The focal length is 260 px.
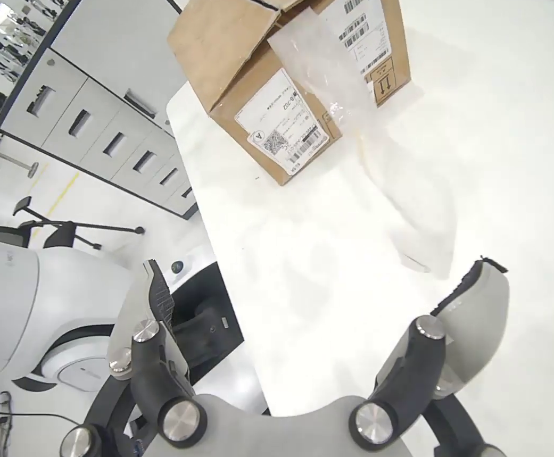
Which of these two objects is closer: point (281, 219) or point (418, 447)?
point (418, 447)

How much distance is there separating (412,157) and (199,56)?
0.315 metres

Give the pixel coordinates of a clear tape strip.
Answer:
(320, 66)

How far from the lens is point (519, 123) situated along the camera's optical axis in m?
0.265

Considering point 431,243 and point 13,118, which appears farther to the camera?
point 13,118

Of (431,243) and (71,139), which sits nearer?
(431,243)

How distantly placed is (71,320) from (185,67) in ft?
1.436

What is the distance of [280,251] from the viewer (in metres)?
0.370

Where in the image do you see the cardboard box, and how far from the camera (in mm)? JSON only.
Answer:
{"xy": [245, 51], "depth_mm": 280}

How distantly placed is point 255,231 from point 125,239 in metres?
1.604

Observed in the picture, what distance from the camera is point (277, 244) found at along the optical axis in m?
0.378

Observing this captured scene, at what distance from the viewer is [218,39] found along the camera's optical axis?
334 mm

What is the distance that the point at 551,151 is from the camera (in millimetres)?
240

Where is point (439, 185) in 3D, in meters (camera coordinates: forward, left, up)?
(0.291, -0.187, 0.046)

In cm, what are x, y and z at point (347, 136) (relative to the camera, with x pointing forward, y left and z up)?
(37.7, -10.2, 12.8)

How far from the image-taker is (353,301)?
0.293 meters

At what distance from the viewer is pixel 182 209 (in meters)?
1.383

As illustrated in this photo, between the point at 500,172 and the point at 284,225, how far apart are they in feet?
0.869

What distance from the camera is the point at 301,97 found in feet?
1.046

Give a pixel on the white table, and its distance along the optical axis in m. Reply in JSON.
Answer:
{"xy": [506, 109], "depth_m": 0.277}
